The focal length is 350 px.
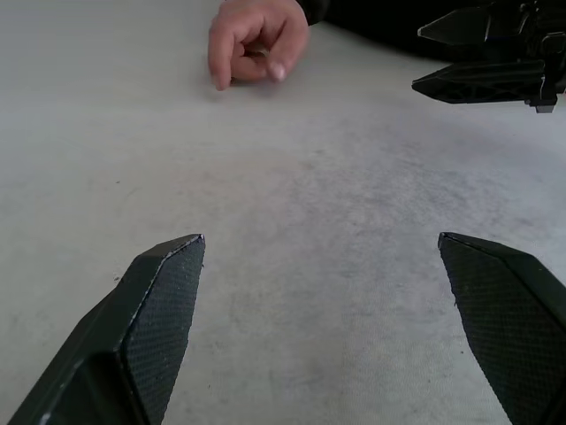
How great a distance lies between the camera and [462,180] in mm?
239

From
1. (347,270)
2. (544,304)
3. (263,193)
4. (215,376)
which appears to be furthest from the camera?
(263,193)

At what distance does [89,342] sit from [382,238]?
15.8 cm

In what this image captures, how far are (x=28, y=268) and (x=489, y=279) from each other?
0.181m

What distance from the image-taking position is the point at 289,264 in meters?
0.169

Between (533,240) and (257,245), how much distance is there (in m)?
0.159

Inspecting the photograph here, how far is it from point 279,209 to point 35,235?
0.411ft

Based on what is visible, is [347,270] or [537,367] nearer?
[537,367]

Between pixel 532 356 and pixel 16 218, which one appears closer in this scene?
pixel 532 356

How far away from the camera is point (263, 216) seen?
7.66 inches

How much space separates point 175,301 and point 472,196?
0.693 ft

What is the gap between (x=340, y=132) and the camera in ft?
0.908

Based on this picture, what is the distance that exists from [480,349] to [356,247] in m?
0.102

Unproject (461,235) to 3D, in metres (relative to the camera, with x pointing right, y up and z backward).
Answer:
(0.049, -0.006, -0.096)

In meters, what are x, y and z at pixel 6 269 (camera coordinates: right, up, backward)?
(-0.125, -0.024, -0.155)

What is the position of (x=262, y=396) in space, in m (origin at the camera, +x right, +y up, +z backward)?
(-0.008, -0.064, -0.122)

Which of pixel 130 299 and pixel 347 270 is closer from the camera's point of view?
pixel 130 299

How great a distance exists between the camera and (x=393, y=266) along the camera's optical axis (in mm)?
173

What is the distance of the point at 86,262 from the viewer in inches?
6.34

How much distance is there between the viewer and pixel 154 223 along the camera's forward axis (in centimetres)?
18.4

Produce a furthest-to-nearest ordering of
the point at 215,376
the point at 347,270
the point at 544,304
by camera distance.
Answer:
1. the point at 347,270
2. the point at 215,376
3. the point at 544,304

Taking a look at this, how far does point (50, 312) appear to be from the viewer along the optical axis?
0.460ft

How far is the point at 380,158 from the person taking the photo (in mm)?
251
